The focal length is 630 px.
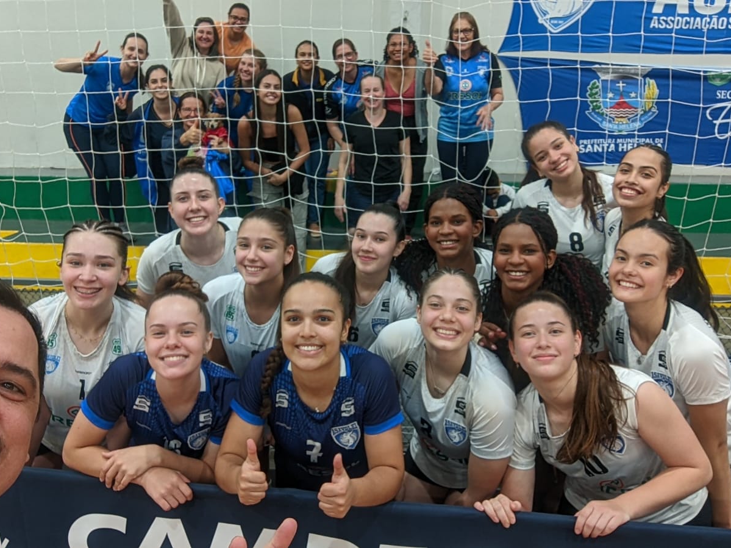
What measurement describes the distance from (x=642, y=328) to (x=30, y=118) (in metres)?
6.81

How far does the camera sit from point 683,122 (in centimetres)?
547

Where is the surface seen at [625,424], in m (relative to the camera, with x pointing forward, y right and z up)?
(1.94, 0.78, -0.45)

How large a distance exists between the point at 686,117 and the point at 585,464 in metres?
4.40

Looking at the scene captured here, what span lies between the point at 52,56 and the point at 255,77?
3295mm

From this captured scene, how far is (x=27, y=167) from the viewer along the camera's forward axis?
22.5 feet

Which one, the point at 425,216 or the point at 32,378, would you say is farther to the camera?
the point at 425,216

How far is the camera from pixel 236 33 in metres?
4.86

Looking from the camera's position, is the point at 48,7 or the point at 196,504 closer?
the point at 196,504

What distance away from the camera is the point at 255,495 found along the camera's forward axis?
6.12 ft

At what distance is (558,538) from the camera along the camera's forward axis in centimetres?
186

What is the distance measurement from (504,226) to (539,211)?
165 millimetres

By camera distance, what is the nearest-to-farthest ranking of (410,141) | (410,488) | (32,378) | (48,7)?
(32,378) < (410,488) < (410,141) < (48,7)

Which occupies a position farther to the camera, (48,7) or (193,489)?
(48,7)

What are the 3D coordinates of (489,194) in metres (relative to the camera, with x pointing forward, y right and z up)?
(4.38, 0.85, 0.54)

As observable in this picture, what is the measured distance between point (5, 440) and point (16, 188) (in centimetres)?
616

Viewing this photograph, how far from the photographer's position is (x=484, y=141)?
4562 mm

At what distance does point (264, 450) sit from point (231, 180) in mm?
2549

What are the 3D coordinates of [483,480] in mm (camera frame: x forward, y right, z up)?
(2086, 383, -674)

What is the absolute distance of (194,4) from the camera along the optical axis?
6.39 meters

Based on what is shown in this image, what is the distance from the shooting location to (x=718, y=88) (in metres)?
5.32

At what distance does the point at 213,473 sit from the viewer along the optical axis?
2.10 meters

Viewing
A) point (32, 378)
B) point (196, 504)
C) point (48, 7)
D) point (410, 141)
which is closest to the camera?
point (32, 378)
